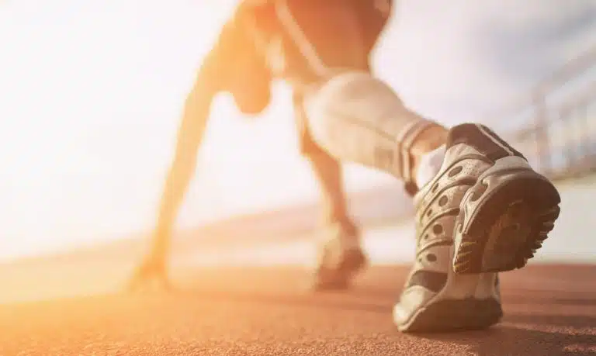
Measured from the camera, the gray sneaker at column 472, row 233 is 87.2 cm away.
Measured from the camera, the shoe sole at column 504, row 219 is 87.0 cm away.
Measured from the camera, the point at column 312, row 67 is 126.4 cm away.
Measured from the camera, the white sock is 98.1 cm away.
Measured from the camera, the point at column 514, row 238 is 88.8 cm away.
